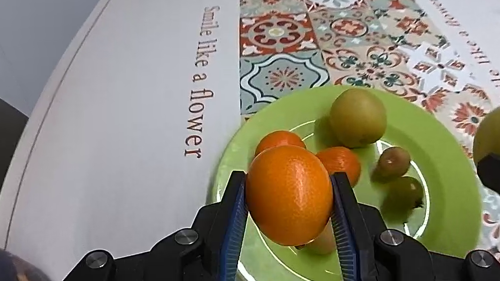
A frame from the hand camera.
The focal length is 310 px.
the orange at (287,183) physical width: 3.1 centimeters
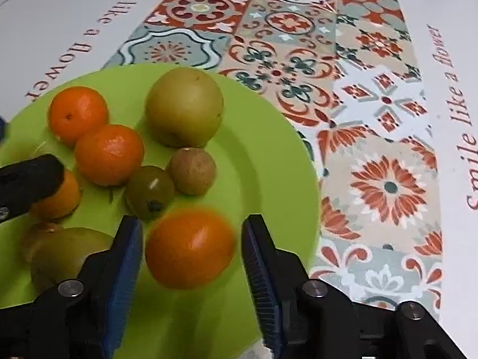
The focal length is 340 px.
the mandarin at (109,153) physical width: 3.5 centimeters
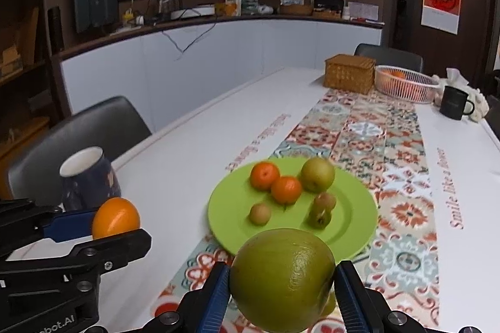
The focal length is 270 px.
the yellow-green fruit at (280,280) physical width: 4.2 centimeters
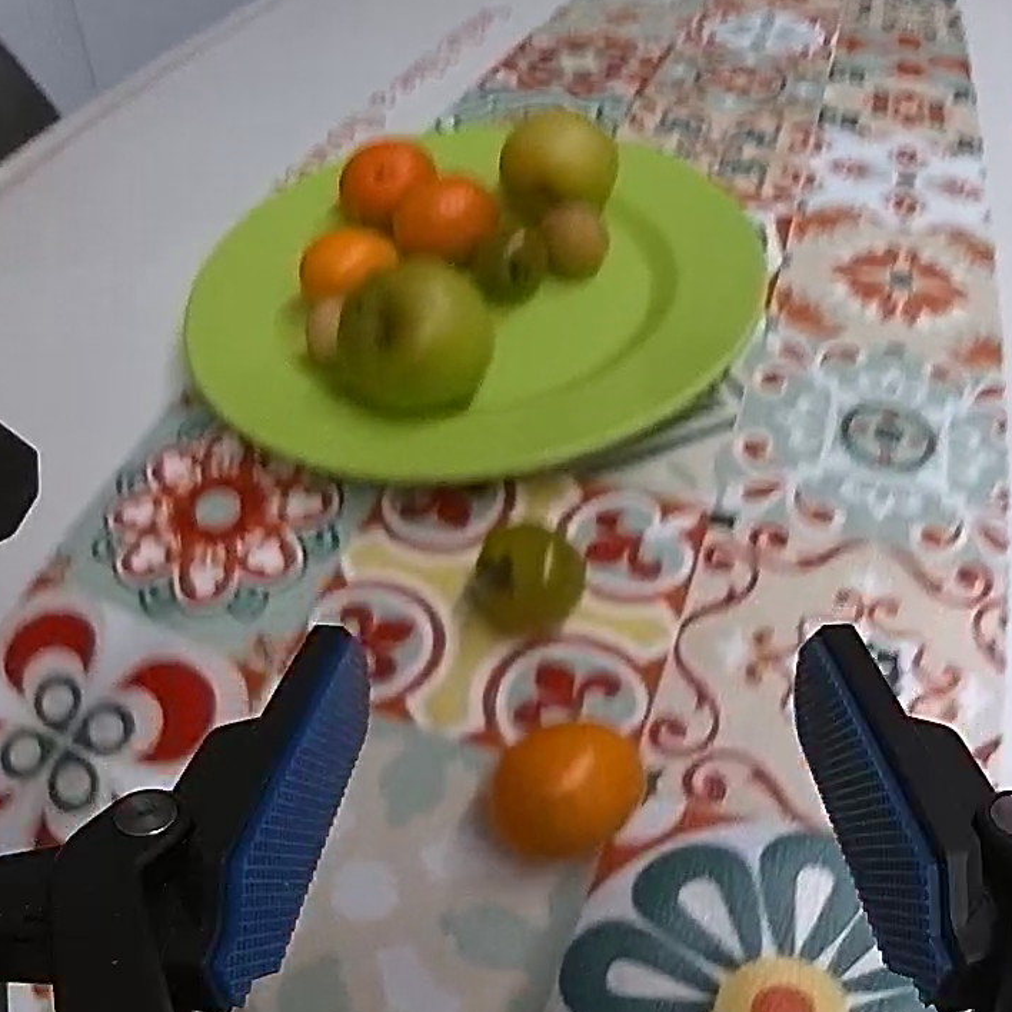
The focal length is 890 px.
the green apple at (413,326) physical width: 4.9 centimeters
